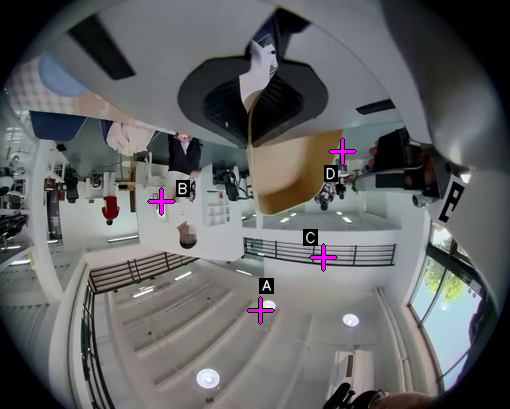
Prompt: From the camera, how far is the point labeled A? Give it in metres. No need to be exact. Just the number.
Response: 4.7

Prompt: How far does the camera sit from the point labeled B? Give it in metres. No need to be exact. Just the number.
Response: 2.6

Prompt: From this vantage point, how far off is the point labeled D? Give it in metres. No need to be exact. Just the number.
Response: 2.7

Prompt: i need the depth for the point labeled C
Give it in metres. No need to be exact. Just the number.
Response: 3.8

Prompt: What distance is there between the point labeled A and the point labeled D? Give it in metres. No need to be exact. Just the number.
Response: 7.1

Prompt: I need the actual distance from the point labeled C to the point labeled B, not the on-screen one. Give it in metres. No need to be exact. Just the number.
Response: 5.4

